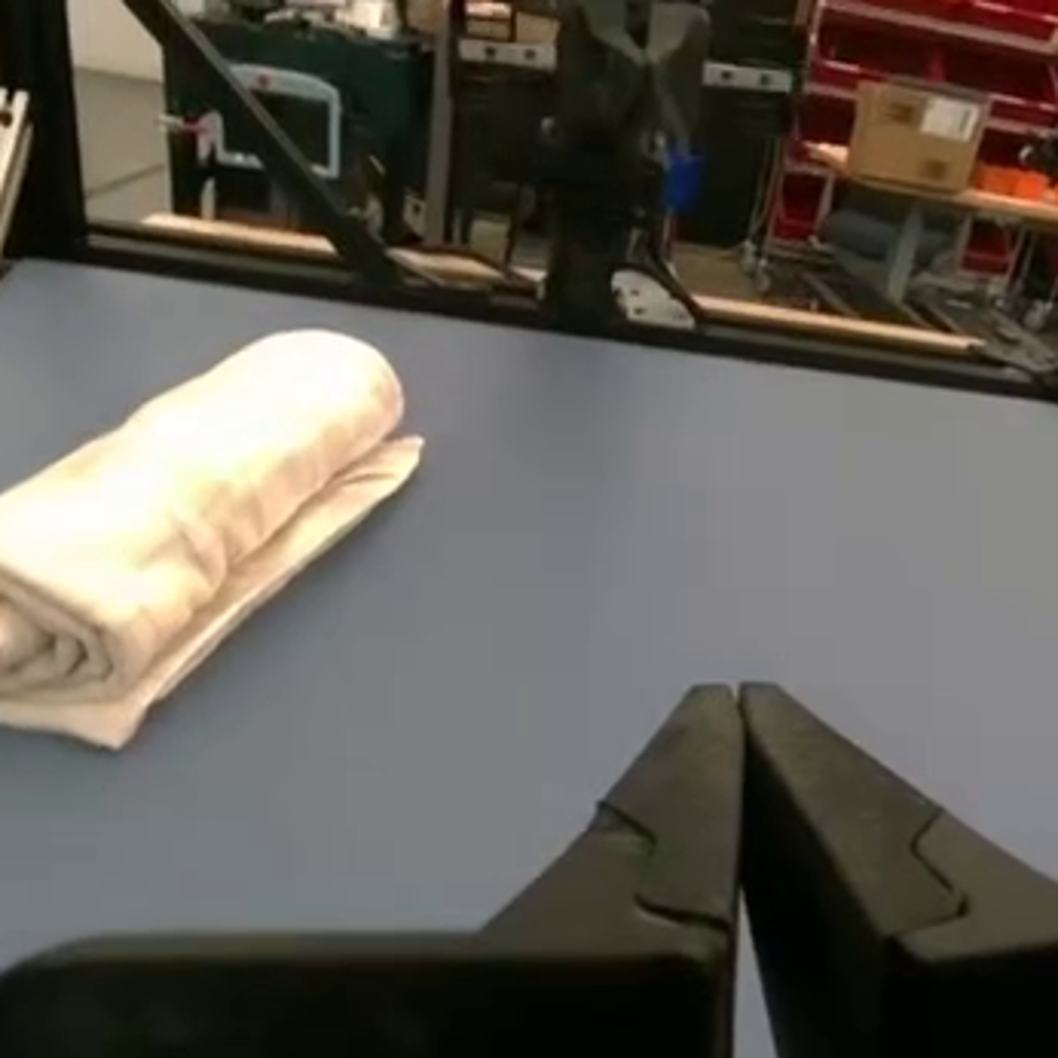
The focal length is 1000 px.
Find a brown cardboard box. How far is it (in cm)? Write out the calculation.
Position in the image: (921, 120)
Endpoints: (855, 128), (977, 143)
Size in pixels = √((977 − 855)² + (143 − 128)²) = 123 px
Actual size ≈ 30.5 cm
Distance from the camera = focal length × actual size / size in pixels = 1000 × 30.5 / 123 = 248.0 cm
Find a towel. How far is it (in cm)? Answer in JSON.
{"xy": [44, 610], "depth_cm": 26.2}
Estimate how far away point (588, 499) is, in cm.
46.5
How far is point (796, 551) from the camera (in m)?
0.454
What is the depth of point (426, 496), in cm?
44.3
